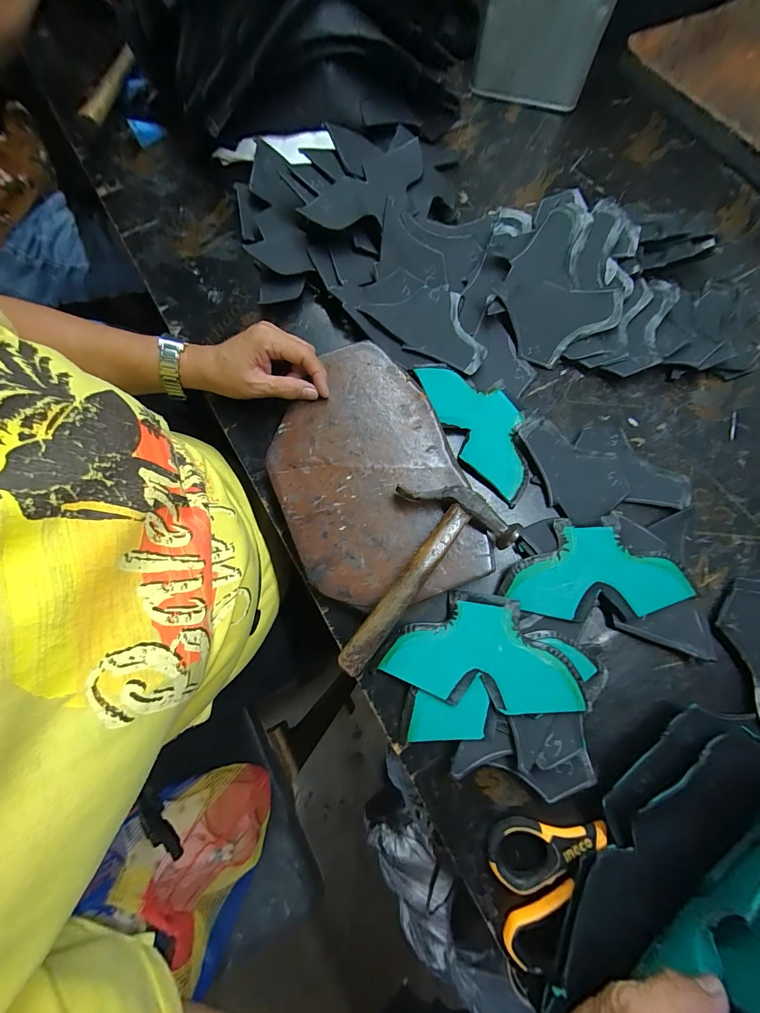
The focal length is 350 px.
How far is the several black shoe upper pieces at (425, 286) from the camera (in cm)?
39.5
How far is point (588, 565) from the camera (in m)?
0.32
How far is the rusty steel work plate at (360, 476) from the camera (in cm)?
34.7
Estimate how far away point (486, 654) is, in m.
0.30
